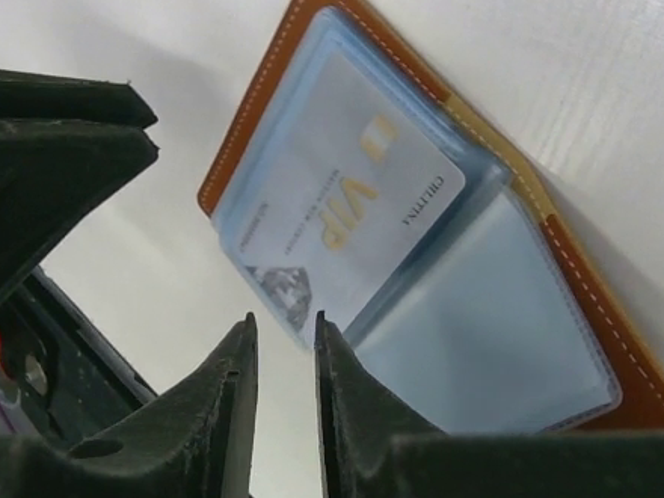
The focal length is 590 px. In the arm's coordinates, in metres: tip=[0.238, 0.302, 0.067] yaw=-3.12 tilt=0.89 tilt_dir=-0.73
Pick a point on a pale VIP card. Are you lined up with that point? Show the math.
Pale VIP card: at (355, 186)
Where the gripper would land, going straight down: (382, 289)
Gap right in the picture ≈ -0.010 m
Gap up in the picture ≈ 0.030 m
Picture right, in the arm's axes = (cos(yaw), sin(yaw)) = (cos(-3.12), sin(-3.12)) = (-1.000, -0.022)
Picture up, in the arm's axes = (-sin(yaw), cos(yaw)) = (0.022, -1.000)
Move = gap right × picture right + gap up × picture up = -0.010 × (-1.000, -0.022) + 0.030 × (0.022, -1.000) = (0.011, -0.030) m
Target = tip + move = (0.238, 0.302) + (0.011, -0.030) = (0.249, 0.272) m
Distance to move = √(0.011² + (-0.030)²) = 0.032 m
Lined up (within 0.02 m)? 0.032 ≥ 0.02, so no
